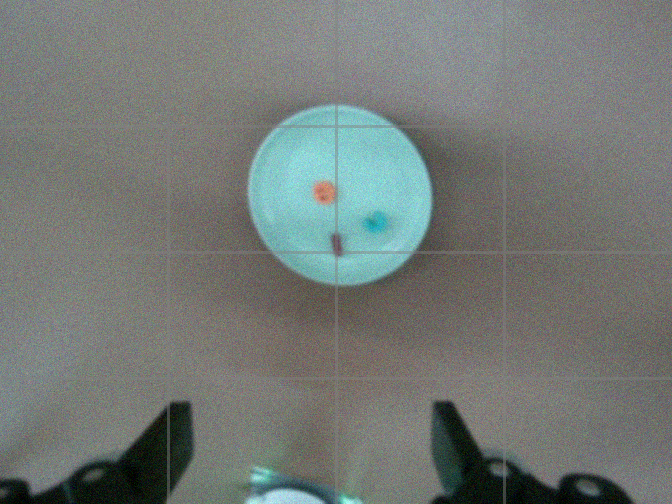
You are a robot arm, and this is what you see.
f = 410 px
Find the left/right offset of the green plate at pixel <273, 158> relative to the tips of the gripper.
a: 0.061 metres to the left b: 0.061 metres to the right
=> a
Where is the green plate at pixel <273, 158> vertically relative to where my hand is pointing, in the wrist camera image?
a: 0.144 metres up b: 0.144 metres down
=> a
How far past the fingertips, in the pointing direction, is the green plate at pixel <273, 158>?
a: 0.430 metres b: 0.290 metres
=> b
